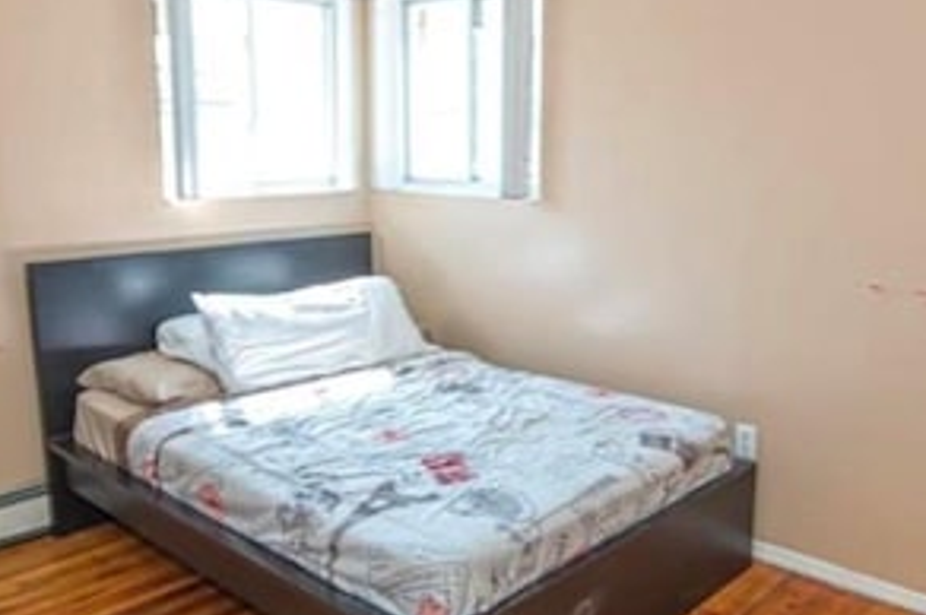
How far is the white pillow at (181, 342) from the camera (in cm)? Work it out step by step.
Opposite edges: (155, 342), (210, 342)
Actual span ≈ 19.8 cm
Span in pixels = 210 - 155 = 55 px
Focal length ≈ 890 px
Distance from the camera = focal length × actual span / span in pixels = 890 × 19.8 / 55 = 320.4 cm
